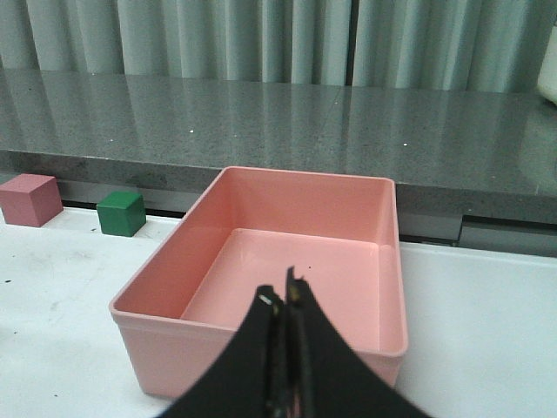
Q: Find the depth of the surface at <365, 378>. Measure in inches.
A: ~2.8 inches
Q: Find the depth of the surface at <72, 306>. Measure in inches.
A: ~20.0 inches
Q: Find the depth of the surface at <346, 33>. Measure in inches.
A: ~43.9 inches
Q: Find the depth of the surface at <139, 225>. Measure in inches.
A: ~25.9 inches
Q: Find the depth of the surface at <113, 225>. Measure in inches.
A: ~25.1 inches
Q: Find the depth of the surface at <449, 242>. Measure in inches.
A: ~24.6 inches
Q: the depth at the surface at <388, 333> (inches)?
A: ~15.6 inches
